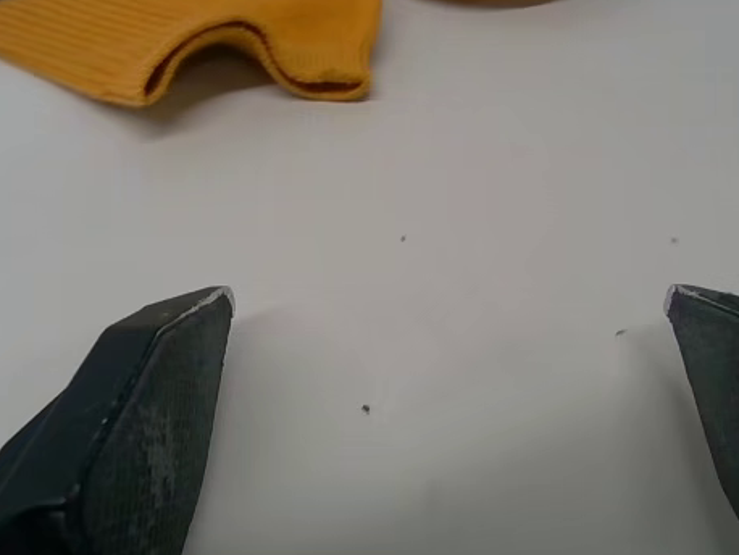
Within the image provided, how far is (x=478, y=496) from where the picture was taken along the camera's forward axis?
93mm

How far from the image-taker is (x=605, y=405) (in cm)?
10.2

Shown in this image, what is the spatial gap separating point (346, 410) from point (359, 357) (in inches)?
0.40

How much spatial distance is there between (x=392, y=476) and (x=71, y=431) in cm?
4.8

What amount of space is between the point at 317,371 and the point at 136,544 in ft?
0.145

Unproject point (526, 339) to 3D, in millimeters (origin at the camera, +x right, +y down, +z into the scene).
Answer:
(27, 11, 111)

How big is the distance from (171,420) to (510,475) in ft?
0.162

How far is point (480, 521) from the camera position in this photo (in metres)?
0.091

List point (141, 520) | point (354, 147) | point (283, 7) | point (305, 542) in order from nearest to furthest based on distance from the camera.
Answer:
point (141, 520) → point (305, 542) → point (354, 147) → point (283, 7)

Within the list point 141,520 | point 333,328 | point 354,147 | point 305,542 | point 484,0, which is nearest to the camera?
point 141,520

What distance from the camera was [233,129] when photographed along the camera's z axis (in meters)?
0.152

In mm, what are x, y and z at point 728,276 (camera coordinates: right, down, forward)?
(68, 0, 118)

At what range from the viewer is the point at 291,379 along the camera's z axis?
10.7 centimetres

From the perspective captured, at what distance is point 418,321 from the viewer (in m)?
0.114

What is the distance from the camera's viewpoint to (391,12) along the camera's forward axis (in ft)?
0.648

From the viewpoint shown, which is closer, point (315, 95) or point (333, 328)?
point (333, 328)

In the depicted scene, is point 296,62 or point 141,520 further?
point 296,62

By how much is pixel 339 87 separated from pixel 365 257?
0.059 metres

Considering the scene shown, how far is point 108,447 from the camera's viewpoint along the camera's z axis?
2.46 inches

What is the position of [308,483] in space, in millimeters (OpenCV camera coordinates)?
(-9, 30, 95)

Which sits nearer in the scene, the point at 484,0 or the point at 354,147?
the point at 354,147

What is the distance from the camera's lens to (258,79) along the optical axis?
168 millimetres
